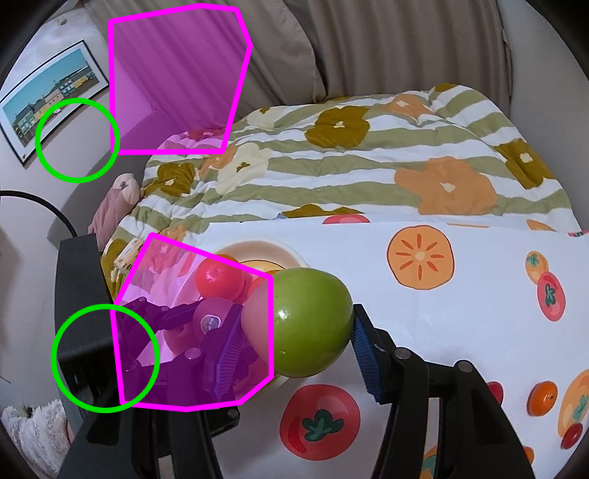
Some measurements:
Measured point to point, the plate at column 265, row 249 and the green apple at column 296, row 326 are 194 millimetres apart.
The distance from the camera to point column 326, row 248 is 278 millimetres.
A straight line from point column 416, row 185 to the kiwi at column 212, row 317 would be 539 millimetres long.
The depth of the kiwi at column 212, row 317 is 172 millimetres.
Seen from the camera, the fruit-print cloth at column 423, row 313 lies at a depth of 192 millimetres.
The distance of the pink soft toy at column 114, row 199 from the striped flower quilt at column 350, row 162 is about 995 millimetres.
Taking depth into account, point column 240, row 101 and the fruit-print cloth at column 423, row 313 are 1372 millimetres apart.
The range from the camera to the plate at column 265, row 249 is 276 millimetres.
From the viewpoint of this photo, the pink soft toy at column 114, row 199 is 762 millimetres away.
